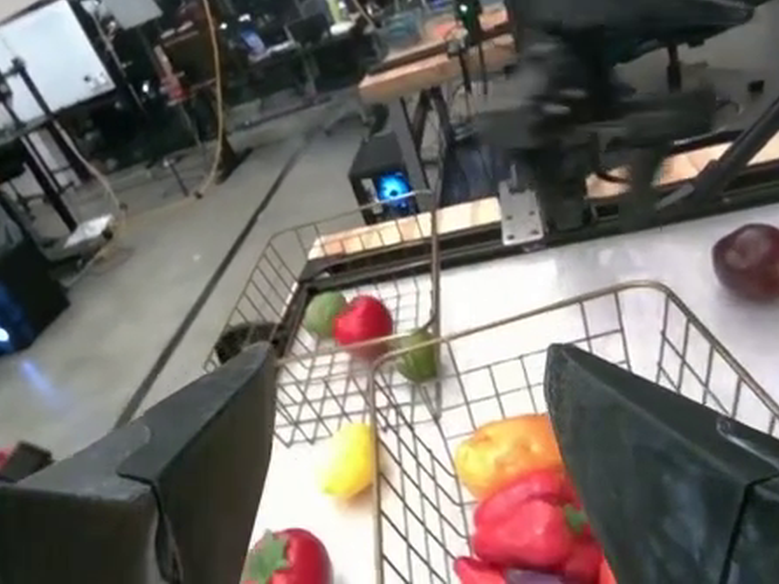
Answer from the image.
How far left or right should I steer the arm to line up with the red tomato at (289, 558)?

5.7 cm left.

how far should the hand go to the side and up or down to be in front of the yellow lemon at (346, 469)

Move 2.1 cm left and 25.4 cm down.

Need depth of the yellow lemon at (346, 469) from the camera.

Its depth is about 46.6 cm.

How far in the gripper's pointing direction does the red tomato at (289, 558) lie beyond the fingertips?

About 19.3 cm, forward only.

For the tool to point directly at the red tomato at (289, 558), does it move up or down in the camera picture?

The answer is down.

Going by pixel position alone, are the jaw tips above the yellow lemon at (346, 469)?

Yes.

